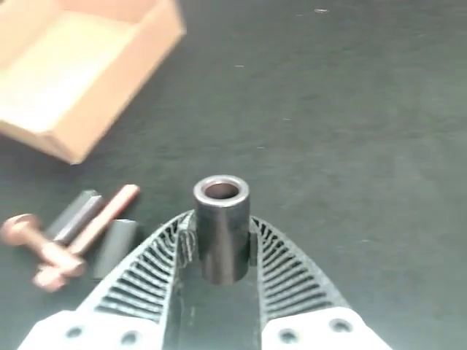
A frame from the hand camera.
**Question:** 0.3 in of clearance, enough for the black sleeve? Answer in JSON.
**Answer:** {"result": false}

